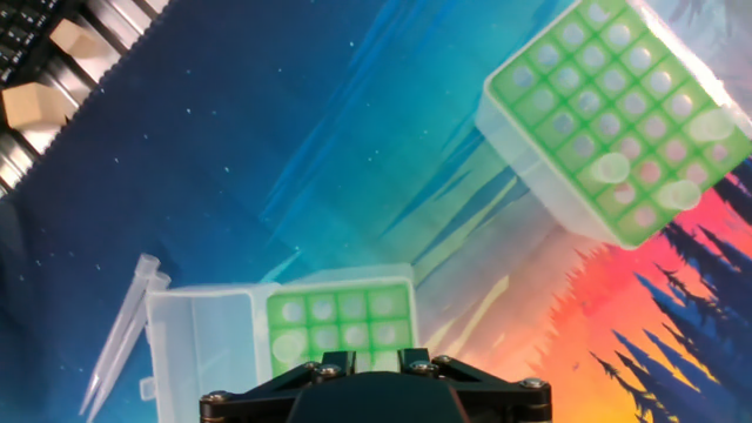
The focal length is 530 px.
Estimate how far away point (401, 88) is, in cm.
43.3
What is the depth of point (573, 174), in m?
0.295
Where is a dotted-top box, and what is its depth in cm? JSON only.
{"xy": [604, 101], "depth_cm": 29.0}
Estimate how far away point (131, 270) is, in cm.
45.6
